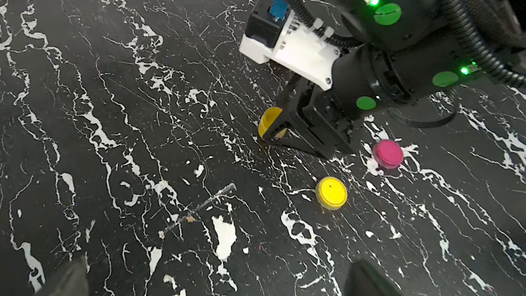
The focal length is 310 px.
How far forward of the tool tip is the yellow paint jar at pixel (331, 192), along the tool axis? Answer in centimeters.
Around 20.8 centimeters.
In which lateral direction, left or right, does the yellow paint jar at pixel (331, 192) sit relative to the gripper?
Right.
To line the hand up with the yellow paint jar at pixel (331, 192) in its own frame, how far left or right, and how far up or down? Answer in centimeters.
12.9 centimeters right; 15.5 centimeters down.
